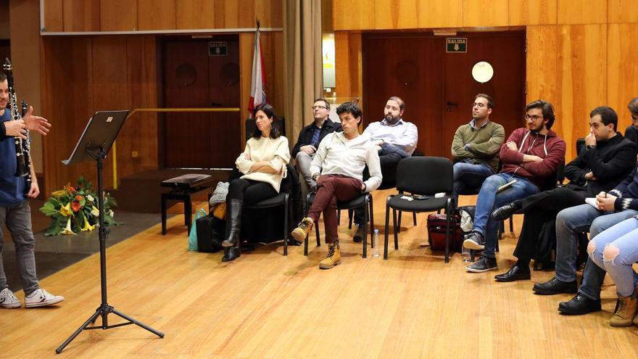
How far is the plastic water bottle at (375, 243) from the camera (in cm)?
618.6
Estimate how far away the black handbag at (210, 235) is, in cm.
632.4
